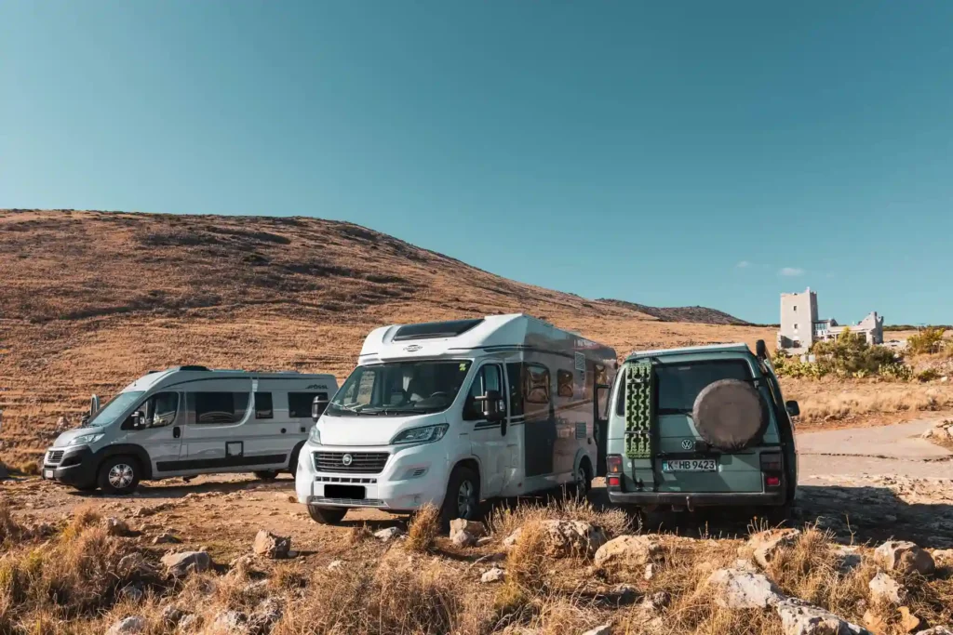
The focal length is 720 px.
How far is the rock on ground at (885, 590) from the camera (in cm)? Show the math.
Endpoints: (869, 591), (906, 591)
True size ≈ 26.0 cm
Size in pixels = 906 − 869 = 37 px
Depth = focal length × true size / size in pixels = 720 × 26.0 / 37 = 505.9 cm
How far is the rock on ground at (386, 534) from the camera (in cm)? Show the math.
Endpoints: (375, 538), (401, 529)
True size ≈ 29.8 cm
Size in pixels = √((401 − 375)² + (538 − 529)²) = 28 px
Depth = focal length × true size / size in pixels = 720 × 29.8 / 28 = 766.3 cm
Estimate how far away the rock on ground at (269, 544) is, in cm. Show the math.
Endpoints: (254, 540), (289, 551)
True size ≈ 36.9 cm
Size in pixels = √((289 − 254)² + (551 − 540)²) = 37 px
Depth = focal length × true size / size in pixels = 720 × 36.9 / 37 = 718.1 cm
